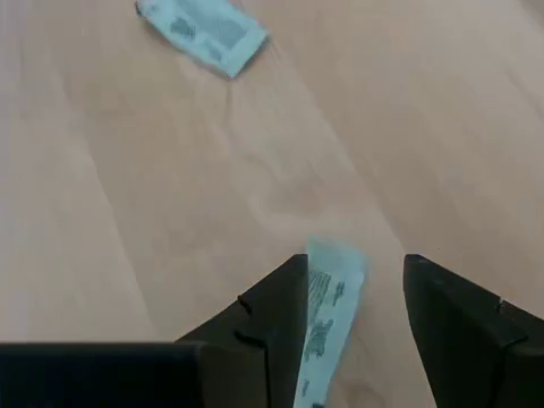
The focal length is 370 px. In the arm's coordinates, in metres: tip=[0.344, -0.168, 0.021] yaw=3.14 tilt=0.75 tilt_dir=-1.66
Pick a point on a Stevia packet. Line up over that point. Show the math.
Stevia packet: at (326, 305)
Spot straight below the gripper: (340, 284)
Error right in the image ≈ -0.005 m
Error up in the image ≈ -0.007 m
Image right, in the arm's axes = (cos(yaw), sin(yaw)) = (cos(3.14), sin(3.14)) = (-1.000, 0.002)
Image up, in the arm's axes = (-sin(yaw), cos(yaw)) = (-0.002, -1.000)
Move = error right × image right + error up × image up = -0.005 × (-1.000, 0.002) + (-0.007) × (-0.002, -1.000) = (0.005, 0.007) m
Target = tip + move = (0.344, -0.168) + (0.005, 0.007) = (0.349, -0.161) m
Distance to move = √(0.005² + 0.007²) = 0.009 m
Lined up to begin with (within 0.02 m)? 0.009 < 0.02, so yes
